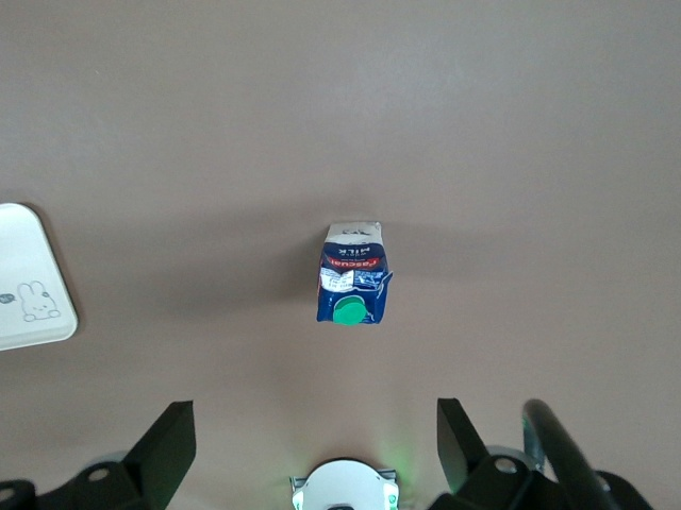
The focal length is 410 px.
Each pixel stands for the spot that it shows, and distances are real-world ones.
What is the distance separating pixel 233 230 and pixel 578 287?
52.5cm

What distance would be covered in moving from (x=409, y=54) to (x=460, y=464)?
52.9 centimetres

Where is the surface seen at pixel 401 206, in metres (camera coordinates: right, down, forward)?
(0.084, -0.072, 0.590)

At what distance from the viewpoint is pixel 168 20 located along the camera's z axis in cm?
52.6

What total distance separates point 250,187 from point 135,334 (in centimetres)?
30.6

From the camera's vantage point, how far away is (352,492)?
663mm

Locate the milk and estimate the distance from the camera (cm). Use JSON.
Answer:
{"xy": [353, 285], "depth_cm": 41.2}

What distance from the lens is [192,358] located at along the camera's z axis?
2.174ft

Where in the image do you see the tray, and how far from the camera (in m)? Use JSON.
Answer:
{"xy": [27, 282], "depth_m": 0.622}

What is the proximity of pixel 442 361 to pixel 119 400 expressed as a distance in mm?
540

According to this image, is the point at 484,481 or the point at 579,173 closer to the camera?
the point at 484,481

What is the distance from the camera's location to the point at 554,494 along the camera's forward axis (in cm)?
10.1

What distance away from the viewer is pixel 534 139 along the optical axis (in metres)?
0.562

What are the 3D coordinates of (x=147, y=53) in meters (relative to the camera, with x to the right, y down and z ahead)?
(-0.257, -0.268, 0.537)

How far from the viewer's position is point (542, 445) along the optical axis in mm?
117

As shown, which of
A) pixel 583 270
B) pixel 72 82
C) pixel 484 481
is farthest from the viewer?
pixel 583 270

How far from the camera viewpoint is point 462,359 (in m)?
0.658

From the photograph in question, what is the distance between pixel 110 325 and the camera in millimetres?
648

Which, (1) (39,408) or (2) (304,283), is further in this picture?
(1) (39,408)
